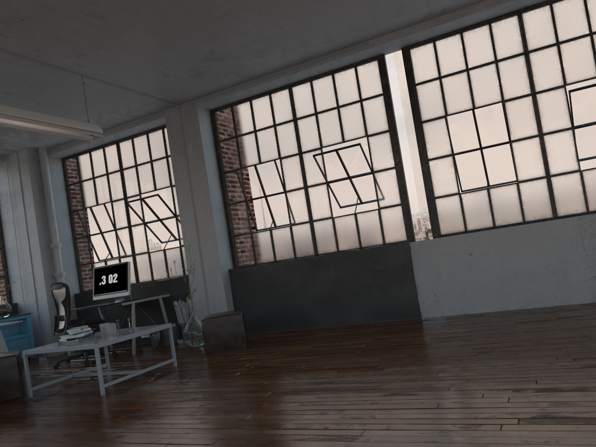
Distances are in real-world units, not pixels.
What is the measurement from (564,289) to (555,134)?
5.35 ft

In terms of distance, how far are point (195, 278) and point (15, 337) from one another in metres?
2.87

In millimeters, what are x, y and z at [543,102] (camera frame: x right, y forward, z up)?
(2610, 5476, 1435)

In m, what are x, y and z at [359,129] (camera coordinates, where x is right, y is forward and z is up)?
(0.76, 6.38, 1.34)

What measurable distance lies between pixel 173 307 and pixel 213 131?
260cm

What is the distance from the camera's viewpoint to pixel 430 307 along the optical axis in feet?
19.4

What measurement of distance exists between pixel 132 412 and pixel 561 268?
14.2 ft

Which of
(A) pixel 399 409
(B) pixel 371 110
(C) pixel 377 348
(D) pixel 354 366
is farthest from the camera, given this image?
(B) pixel 371 110

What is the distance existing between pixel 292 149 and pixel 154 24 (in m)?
2.49

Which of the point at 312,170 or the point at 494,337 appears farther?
the point at 312,170

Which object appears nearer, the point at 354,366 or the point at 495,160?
the point at 354,366

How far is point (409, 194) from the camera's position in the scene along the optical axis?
32.7 meters

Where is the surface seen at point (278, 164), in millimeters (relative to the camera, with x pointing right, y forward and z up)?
(-1411, 37347, 5317)

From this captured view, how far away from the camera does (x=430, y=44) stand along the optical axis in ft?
19.6

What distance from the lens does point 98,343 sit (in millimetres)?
4485

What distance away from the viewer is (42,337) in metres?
8.04

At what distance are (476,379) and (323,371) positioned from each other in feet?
4.14

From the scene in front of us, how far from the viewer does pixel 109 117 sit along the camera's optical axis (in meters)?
7.24

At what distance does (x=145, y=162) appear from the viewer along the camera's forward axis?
7885 mm

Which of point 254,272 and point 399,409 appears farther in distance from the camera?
point 254,272

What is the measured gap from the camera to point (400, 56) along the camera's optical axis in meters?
32.3

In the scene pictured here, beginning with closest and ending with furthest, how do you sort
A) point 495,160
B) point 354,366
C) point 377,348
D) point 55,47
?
point 354,366, point 377,348, point 55,47, point 495,160

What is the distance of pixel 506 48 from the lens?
18.4 ft
